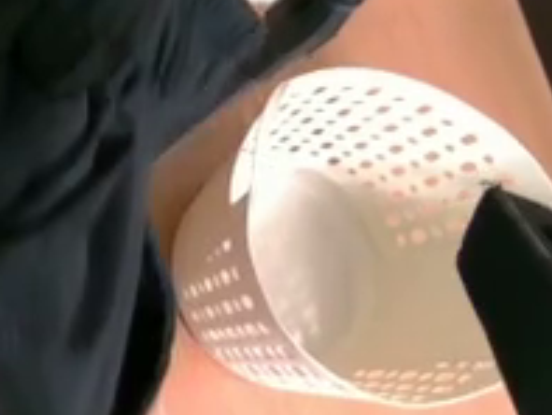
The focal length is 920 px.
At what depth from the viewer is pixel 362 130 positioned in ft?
4.23

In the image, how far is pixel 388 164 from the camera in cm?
135.3

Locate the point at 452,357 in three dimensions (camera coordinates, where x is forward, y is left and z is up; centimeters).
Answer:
(123.7, -21.5, -19.2)

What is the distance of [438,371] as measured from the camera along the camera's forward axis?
122.8cm

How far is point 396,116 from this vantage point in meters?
1.25

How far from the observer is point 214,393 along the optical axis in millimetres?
1347

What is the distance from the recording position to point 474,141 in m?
1.25

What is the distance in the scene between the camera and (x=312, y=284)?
141.2 centimetres

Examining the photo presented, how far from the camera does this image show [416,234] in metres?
1.41

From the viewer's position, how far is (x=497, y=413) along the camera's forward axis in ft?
5.08
